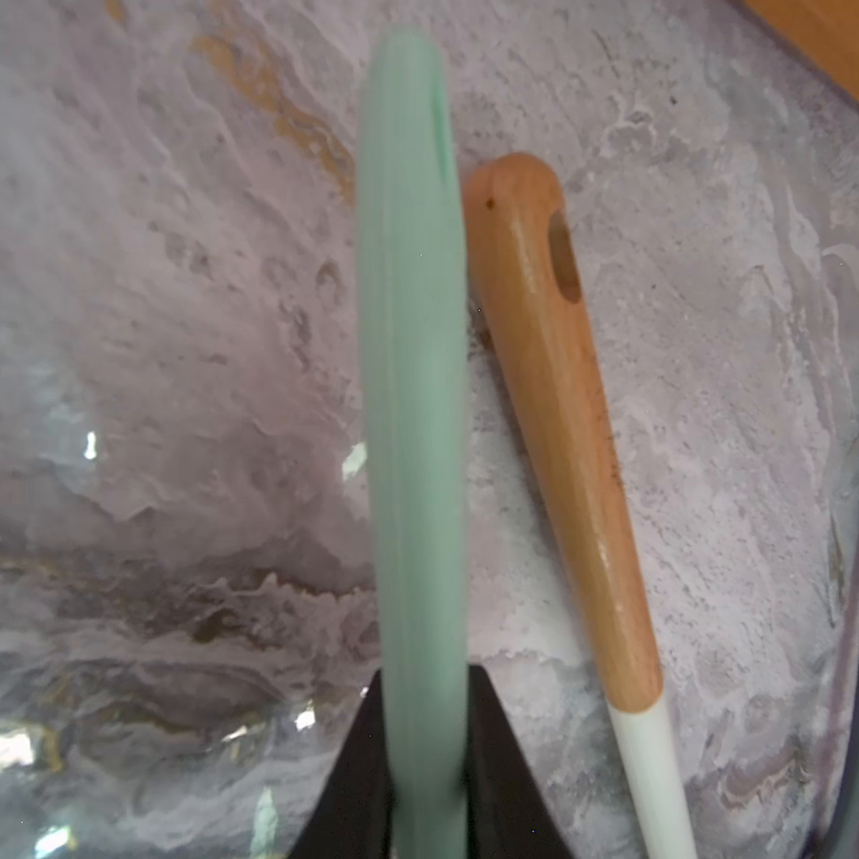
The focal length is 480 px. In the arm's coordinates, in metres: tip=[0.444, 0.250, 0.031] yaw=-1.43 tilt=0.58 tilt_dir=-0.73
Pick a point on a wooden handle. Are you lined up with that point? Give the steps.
Wooden handle: pixel (555, 416)
Going straight down, the gripper lands at: (400, 658)
Offset right in the picture ≈ 0.027 m
Offset up in the picture ≈ 0.051 m
Picture right, in the arm's axes = (cos(yaw), sin(yaw)) = (cos(-1.43), sin(-1.43)) = (0.140, -0.990)
Picture up, in the arm's axes = (-sin(yaw), cos(yaw)) = (0.990, 0.140)
Move = offset right * picture right + offset up * picture up = 0.027 * (0.140, -0.990) + 0.051 * (0.990, 0.140) = (0.054, -0.020) m
Goal = tip + move = (0.444, 0.250) + (0.054, -0.020) = (0.498, 0.230) m
Distance to move = sqrt(0.054^2 + (-0.020)^2) = 0.058 m
Lined up (within 0.02 m)? 0.058 >= 0.02, so no
